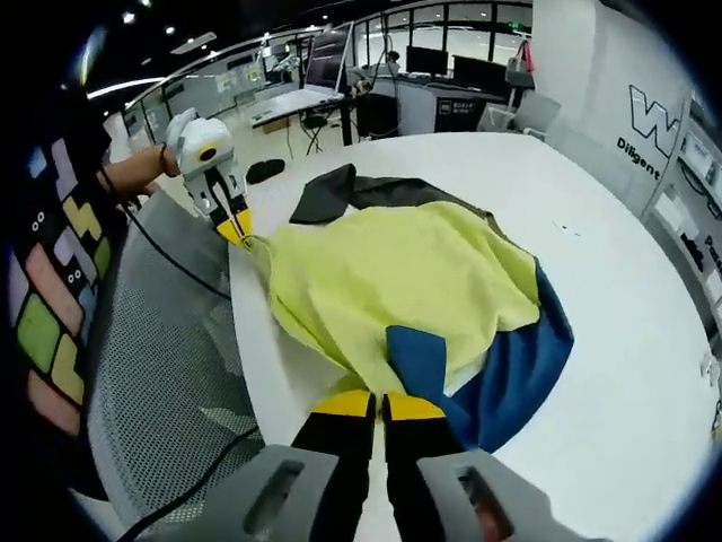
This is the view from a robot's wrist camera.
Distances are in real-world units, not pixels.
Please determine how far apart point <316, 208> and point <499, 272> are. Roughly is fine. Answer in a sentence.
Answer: The 3D distance between point <316, 208> and point <499, 272> comes to 30 centimetres.
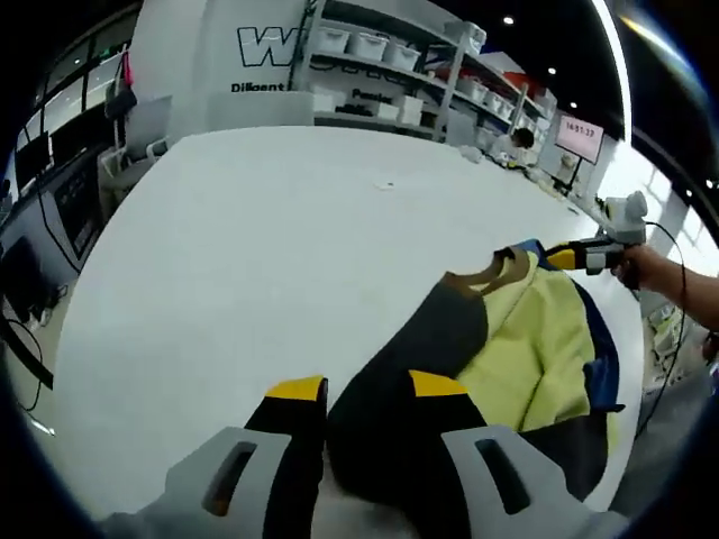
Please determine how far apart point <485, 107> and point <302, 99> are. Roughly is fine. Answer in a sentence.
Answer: The 3D distance between point <485, 107> and point <302, 99> comes to 264 centimetres.
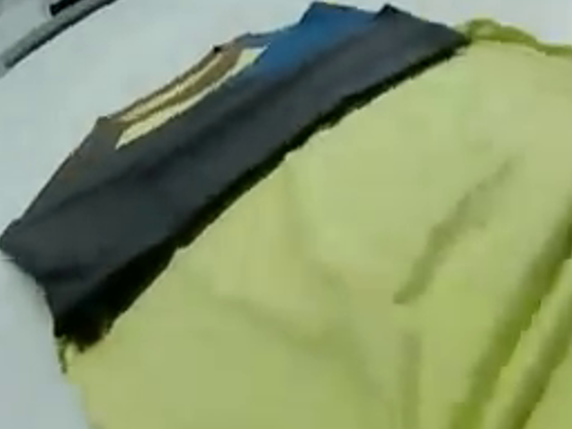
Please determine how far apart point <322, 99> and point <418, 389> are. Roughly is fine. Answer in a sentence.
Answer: The 3D distance between point <322, 99> and point <418, 389> comes to 20 centimetres.
